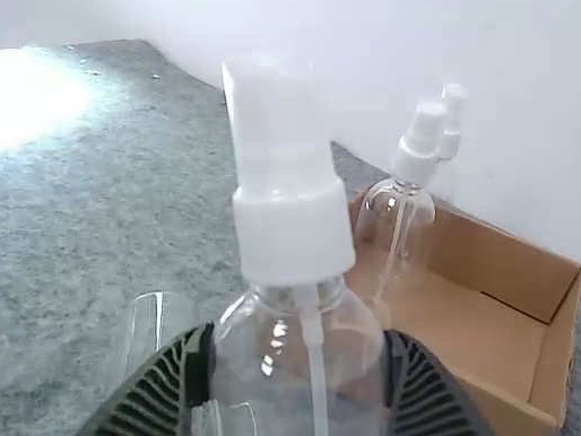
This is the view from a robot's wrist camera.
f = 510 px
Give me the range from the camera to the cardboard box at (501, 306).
About 36.9 cm
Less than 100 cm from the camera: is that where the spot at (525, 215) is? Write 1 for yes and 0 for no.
1
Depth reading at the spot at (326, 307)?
About 10.4 cm
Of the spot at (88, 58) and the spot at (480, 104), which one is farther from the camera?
The spot at (88, 58)
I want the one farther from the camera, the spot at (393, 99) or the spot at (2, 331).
The spot at (393, 99)
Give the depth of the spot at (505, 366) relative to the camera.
About 31.9 cm
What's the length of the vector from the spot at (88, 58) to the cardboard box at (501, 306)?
About 57.5 cm
